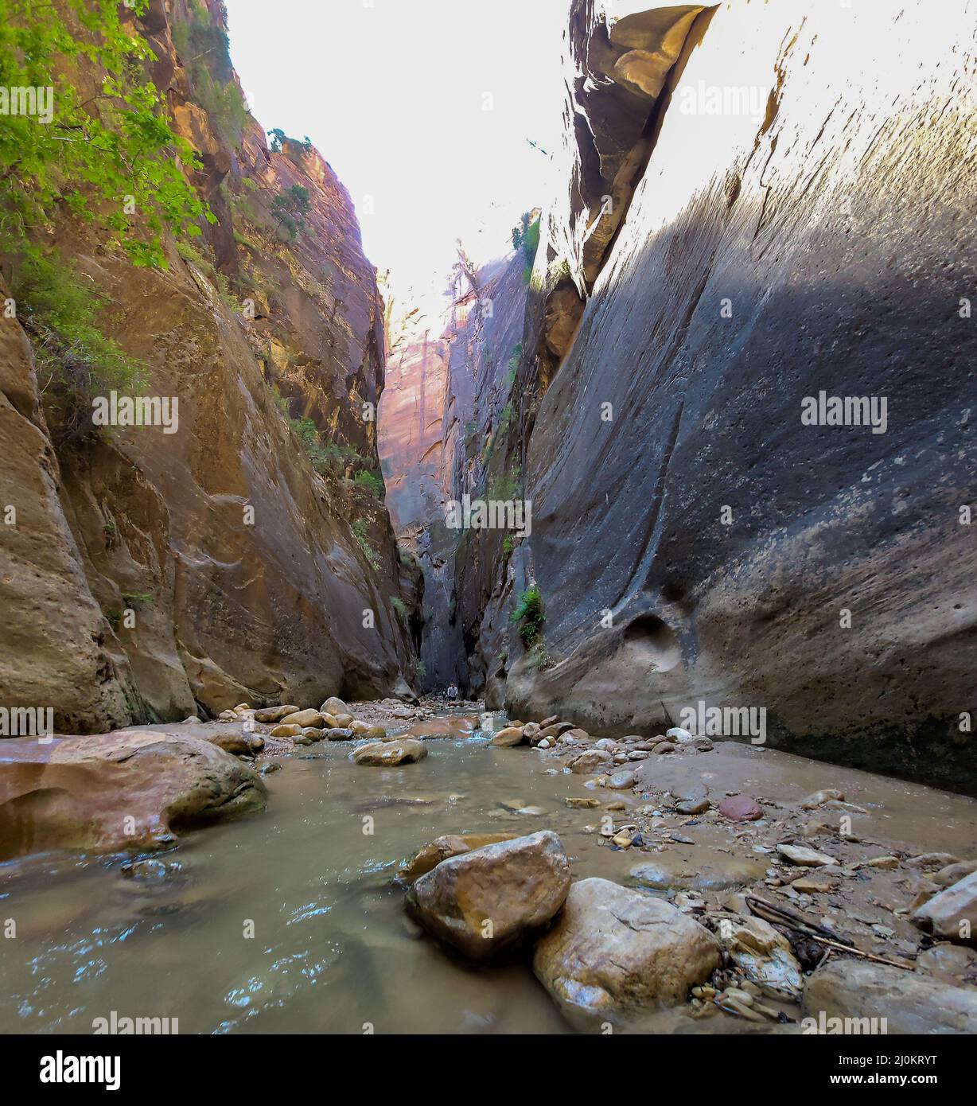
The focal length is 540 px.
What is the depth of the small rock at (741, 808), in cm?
330.9
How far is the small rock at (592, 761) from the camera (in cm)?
505.1
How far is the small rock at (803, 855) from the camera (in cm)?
252.5
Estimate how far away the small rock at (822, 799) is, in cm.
327.0
